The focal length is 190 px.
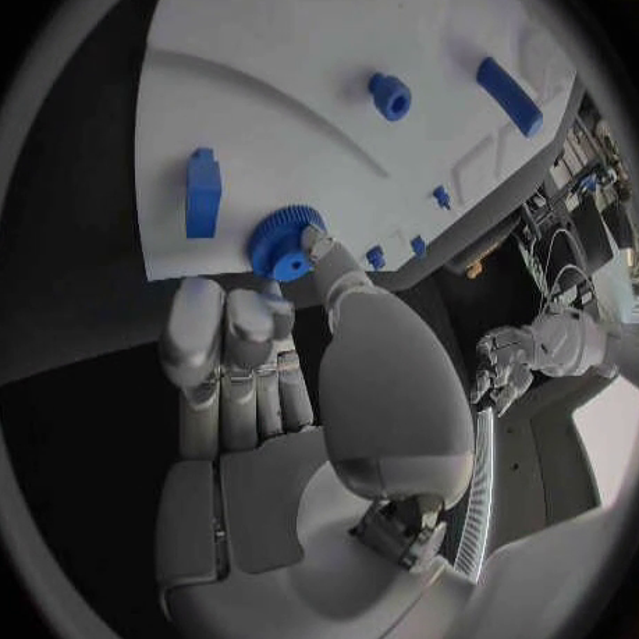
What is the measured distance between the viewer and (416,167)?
0.12 metres

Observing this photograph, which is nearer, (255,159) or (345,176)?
(255,159)

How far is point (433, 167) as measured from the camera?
124 millimetres

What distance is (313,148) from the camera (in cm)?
8.2

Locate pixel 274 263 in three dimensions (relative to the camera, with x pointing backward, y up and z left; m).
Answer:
(-0.121, 0.030, 0.030)

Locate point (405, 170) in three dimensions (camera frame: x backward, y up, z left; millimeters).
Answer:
(-118, 92, -67)

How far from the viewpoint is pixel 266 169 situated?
8.1 cm

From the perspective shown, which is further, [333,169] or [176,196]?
[333,169]

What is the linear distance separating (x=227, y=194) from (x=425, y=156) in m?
0.14

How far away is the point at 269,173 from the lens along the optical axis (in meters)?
0.09

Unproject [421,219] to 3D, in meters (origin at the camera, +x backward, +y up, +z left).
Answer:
(-0.204, 0.101, -0.129)

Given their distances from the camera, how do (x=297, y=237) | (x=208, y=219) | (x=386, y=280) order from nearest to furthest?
(x=208, y=219) → (x=297, y=237) → (x=386, y=280)

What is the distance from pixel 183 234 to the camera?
0.281 feet

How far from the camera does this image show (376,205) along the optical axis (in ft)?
0.49

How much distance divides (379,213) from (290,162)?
0.346 ft

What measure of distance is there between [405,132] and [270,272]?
118 mm

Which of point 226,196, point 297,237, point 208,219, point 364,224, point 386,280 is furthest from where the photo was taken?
point 386,280

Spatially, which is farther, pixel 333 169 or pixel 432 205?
pixel 432 205

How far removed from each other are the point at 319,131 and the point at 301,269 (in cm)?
8.0

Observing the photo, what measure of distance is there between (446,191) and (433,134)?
97 mm

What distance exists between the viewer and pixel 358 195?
129 millimetres

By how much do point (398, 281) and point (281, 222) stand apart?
0.46 metres

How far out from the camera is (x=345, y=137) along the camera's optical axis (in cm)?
8.1
